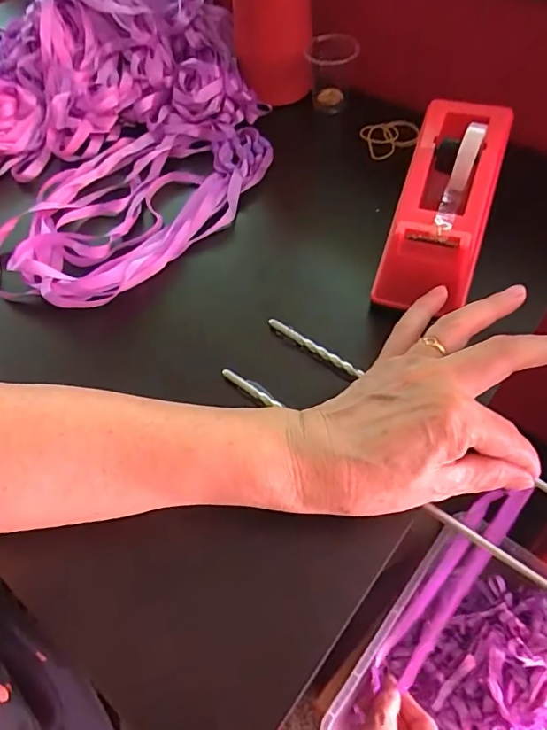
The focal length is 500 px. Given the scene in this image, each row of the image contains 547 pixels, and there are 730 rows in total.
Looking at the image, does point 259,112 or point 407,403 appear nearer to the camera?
point 407,403

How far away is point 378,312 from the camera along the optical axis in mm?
356

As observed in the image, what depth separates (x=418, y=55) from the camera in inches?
19.34

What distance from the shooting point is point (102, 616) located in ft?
1.097

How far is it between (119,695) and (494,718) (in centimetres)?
39.7

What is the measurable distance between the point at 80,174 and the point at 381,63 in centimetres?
32.2

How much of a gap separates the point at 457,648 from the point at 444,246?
0.498m

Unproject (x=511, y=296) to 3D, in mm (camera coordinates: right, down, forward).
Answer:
(134, -39, 281)

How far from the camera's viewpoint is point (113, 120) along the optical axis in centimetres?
47.4

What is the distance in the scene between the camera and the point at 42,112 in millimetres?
491

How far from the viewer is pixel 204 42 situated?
0.511 m

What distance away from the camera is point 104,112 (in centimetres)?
46.8

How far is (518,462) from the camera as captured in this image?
260 millimetres

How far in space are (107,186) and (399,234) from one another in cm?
28.0

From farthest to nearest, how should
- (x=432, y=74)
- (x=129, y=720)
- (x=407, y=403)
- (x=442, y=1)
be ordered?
(x=432, y=74) > (x=442, y=1) > (x=129, y=720) > (x=407, y=403)

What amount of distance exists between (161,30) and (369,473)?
1.649 feet

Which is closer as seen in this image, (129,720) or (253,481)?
(253,481)

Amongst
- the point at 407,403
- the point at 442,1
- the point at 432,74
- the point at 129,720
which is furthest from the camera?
the point at 432,74

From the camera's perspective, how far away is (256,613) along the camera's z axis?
33.6 centimetres

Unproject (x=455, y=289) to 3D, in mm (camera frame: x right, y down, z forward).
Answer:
(113, -47, 308)

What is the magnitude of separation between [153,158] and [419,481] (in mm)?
373

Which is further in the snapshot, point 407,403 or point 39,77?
point 39,77

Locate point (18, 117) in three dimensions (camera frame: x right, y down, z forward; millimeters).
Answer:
(-248, -240, 484)
